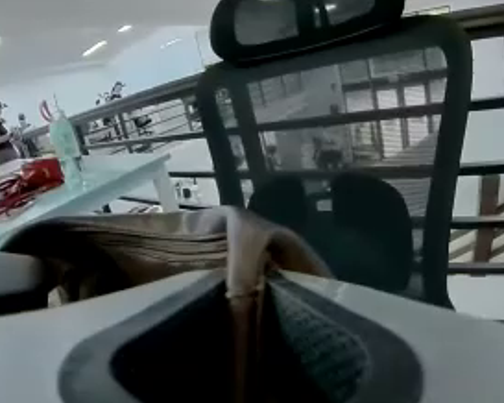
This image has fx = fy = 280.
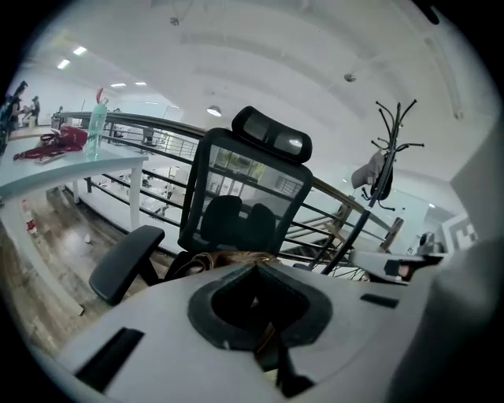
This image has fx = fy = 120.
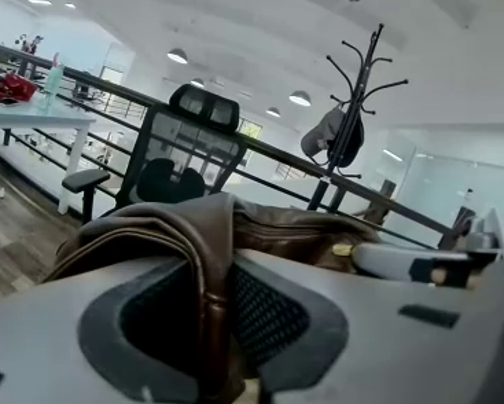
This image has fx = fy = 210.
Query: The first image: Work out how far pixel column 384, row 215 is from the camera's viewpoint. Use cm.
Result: About 44.0 centimetres from the camera.
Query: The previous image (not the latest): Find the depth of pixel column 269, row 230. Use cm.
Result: It's 51.9 centimetres away.
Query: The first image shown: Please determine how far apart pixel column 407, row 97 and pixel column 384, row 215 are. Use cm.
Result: Roughly 19.2 centimetres.
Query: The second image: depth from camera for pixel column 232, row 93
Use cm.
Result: Its depth is about 307.9 centimetres.
